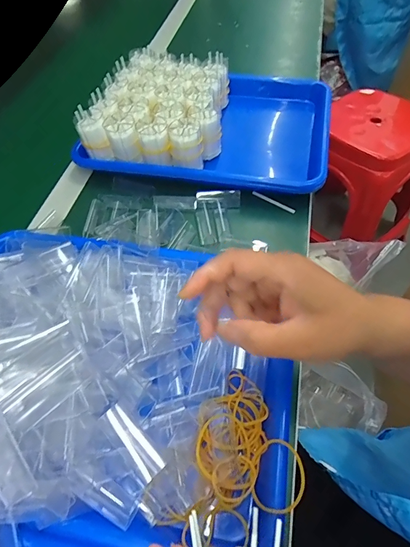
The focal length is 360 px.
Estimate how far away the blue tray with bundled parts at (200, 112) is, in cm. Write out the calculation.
Edge pixels: (74, 112), (328, 143)
Real size ≈ 36.6 cm
Size in the image = sqrt((328 - 74)^2 + (143 - 112)^2) = 256 px
Depth = focal length * real size / size in the image = 360 * 36.6 / 256 = 51.5 cm
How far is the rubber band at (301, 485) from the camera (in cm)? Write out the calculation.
Edge pixels: (278, 439), (278, 515)
Real size ≈ 5.3 cm
Size in the image = 515 - 439 = 76 px
Depth = focal length * real size / size in the image = 360 * 5.3 / 76 = 25.1 cm
